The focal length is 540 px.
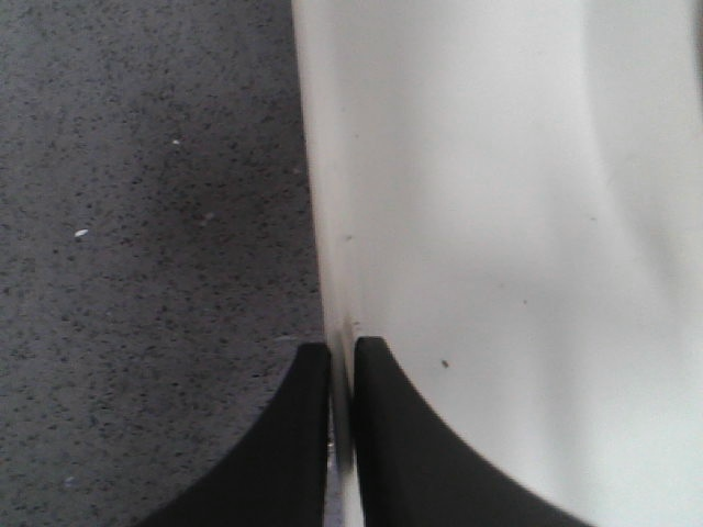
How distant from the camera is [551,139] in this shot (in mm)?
167

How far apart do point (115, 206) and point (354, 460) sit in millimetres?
180

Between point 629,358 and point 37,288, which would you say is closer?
point 629,358

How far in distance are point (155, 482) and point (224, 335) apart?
0.065m

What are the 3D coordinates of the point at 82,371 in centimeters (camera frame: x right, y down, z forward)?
(-10.9, 5.6, 23.2)

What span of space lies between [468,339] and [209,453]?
12.9 cm

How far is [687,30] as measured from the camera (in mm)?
173

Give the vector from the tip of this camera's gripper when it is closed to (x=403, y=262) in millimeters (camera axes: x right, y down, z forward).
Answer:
(19, -24, 38)

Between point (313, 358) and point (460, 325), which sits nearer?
point (313, 358)

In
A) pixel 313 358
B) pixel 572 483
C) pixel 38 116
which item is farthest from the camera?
pixel 38 116

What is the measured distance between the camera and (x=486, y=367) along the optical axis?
157 millimetres

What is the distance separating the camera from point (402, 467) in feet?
0.235

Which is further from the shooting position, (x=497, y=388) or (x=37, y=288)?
(x=37, y=288)

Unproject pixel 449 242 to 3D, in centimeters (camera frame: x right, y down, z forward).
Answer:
(3.3, 0.0, 16.1)

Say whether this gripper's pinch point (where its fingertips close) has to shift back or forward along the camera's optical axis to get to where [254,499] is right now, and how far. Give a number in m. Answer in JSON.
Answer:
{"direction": "back", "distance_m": 0.058}

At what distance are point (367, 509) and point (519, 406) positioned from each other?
80 millimetres

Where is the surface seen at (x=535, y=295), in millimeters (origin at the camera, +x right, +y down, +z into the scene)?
(58, 16, 161)

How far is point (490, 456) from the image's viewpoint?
155mm

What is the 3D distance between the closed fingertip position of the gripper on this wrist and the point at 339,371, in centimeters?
0.4

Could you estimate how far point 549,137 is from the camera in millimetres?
167

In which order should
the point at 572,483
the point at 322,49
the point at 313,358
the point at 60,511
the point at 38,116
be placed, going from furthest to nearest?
1. the point at 38,116
2. the point at 60,511
3. the point at 322,49
4. the point at 572,483
5. the point at 313,358

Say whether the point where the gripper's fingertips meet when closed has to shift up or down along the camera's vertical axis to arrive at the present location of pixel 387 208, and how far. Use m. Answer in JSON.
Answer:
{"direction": "up", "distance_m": 0.040}

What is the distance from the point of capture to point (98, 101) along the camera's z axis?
0.255 metres

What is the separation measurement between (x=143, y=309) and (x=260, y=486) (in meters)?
0.187

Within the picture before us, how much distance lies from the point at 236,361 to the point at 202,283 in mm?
37

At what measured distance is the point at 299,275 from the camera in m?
0.241

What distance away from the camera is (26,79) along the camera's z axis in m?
0.256
